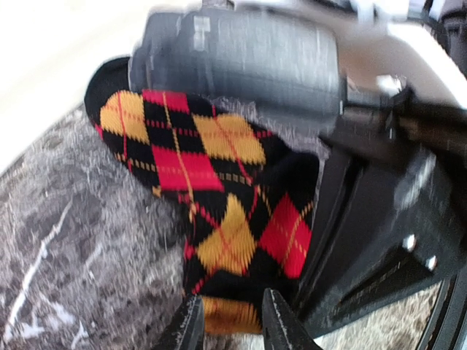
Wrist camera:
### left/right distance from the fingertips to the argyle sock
8 millimeters right

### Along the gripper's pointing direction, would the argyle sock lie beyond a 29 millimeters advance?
yes

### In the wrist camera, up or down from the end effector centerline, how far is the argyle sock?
23 millimeters up

